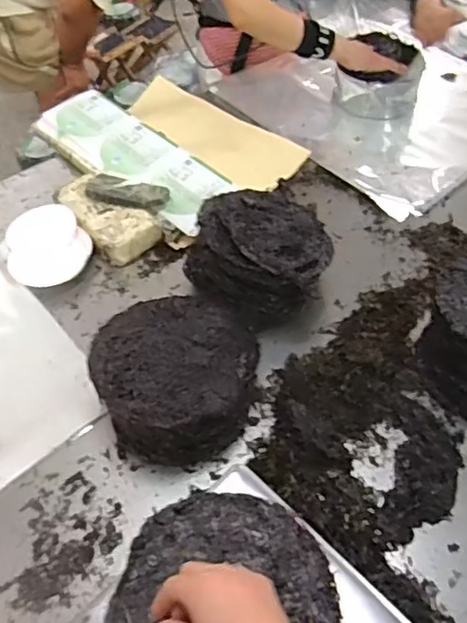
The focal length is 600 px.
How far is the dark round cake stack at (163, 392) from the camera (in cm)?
83.7
